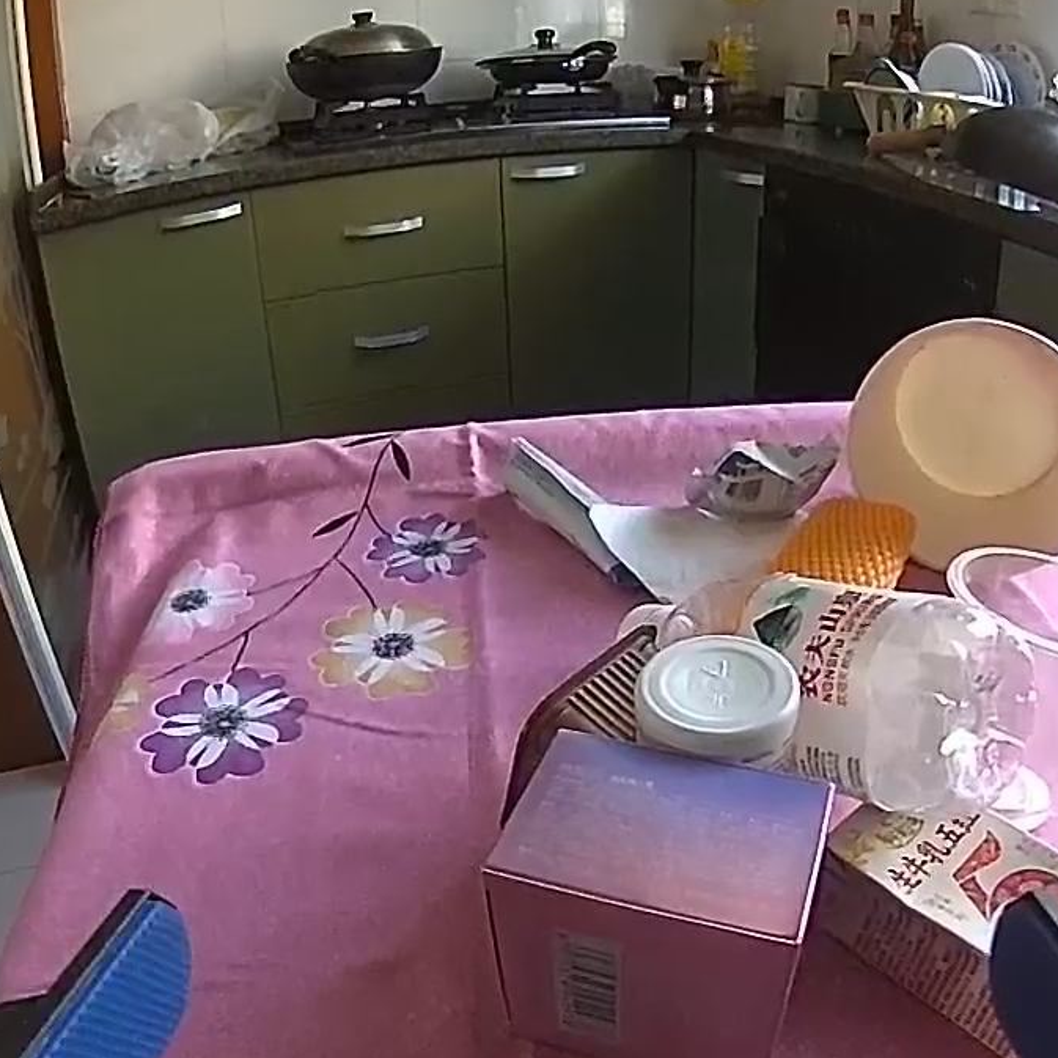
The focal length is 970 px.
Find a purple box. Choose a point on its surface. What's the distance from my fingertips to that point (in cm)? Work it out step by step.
Where the fingertips would meet: at (584, 887), depth ≈ 13.1 cm
Purple box: at (648, 909), depth ≈ 21.3 cm
Ahead = object depth − fingertip depth = 21.3 − 13.1 = 8.2 cm
Right of the fingertips ≈ 1.4 cm
Down from the fingertips ≈ 2.7 cm
Distance = √(ahead² + right² + down²) = √(8.2² + 1.4² + 2.7²) = 8.7 cm
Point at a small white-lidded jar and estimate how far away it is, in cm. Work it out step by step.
Position in the image: (709, 695)
Edges: (636, 681), (797, 713)
Size in pixels = √((797 − 636)² + (713 − 681)²) = 164 px
Real size ≈ 4.5 cm
Distance = focal length × real size ÷ size in pixels = 970 × 4.5 ÷ 164 = 26.6 cm
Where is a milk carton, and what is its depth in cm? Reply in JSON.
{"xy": [956, 903], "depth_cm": 25.9}
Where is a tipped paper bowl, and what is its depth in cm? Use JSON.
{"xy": [981, 437], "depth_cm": 46.4}
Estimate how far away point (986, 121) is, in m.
1.141
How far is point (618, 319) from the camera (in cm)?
188.4
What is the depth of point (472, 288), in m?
1.753
